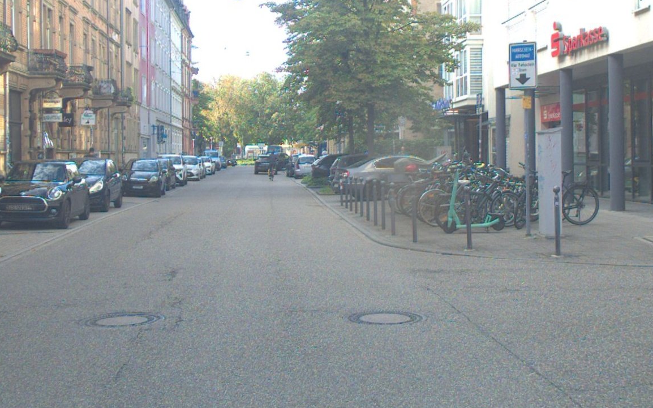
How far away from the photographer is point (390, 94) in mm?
35483

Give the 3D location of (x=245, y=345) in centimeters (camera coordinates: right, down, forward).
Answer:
(-64, 105, 722)

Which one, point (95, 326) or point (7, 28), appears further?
point (7, 28)

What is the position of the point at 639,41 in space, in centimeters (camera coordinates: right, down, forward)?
(613, -302, 1784)

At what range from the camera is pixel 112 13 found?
54905 mm

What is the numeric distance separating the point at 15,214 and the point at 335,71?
60.8 ft

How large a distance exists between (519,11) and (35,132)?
19.9m

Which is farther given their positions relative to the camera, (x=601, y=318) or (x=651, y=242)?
(x=651, y=242)

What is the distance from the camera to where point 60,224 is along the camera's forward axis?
19.9 meters

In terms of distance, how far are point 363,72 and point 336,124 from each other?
892 cm

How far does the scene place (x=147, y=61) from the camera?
71.4 metres

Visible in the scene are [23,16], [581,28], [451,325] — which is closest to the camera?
[451,325]

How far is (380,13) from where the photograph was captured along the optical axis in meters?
36.1

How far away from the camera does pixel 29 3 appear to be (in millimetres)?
34751

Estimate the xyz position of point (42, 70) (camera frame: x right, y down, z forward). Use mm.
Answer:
(-11537, -5178, 36718)

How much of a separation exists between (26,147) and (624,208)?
23438 millimetres

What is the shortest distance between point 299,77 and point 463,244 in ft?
77.1

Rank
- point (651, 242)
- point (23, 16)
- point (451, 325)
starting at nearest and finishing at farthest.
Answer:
point (451, 325) → point (651, 242) → point (23, 16)

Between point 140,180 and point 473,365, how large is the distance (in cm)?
3064

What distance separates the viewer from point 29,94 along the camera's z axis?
34626mm

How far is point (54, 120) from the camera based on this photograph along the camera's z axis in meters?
36.6

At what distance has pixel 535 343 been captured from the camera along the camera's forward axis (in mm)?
7243

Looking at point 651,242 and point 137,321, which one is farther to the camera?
point 651,242
